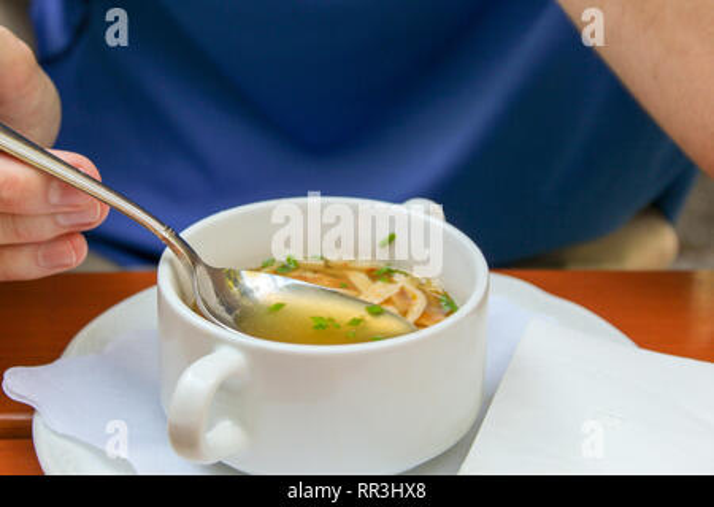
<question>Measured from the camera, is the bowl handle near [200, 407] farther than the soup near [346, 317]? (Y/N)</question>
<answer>N</answer>
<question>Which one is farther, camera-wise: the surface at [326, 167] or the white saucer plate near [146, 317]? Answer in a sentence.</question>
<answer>Of the surface at [326, 167] and the white saucer plate near [146, 317], the one sitting further away is the surface at [326, 167].</answer>
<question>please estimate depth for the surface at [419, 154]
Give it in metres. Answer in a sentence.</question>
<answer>The surface at [419, 154] is at a depth of 0.564 m.</answer>
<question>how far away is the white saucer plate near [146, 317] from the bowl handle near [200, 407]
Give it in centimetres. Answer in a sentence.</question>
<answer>Between the bowl handle near [200, 407] and the white saucer plate near [146, 317], the distance is 11.4 cm.</answer>
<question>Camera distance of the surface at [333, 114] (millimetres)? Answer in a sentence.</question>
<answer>Along the camera's viewing axis, the surface at [333, 114] is 563 mm out.</answer>
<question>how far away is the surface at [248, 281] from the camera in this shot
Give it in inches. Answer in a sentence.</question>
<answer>The depth of the surface at [248, 281] is 15.7 in.</answer>
